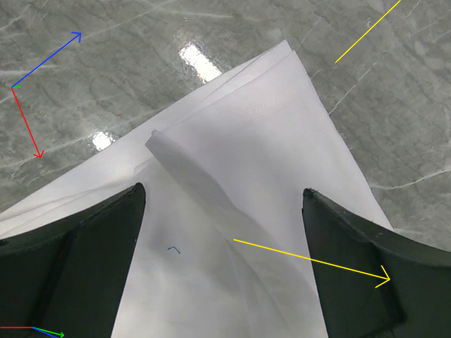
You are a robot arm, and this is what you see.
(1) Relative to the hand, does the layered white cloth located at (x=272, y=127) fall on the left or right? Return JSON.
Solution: {"result": "right"}
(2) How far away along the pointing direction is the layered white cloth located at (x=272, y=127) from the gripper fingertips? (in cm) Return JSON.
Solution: {"result_cm": 4.7}
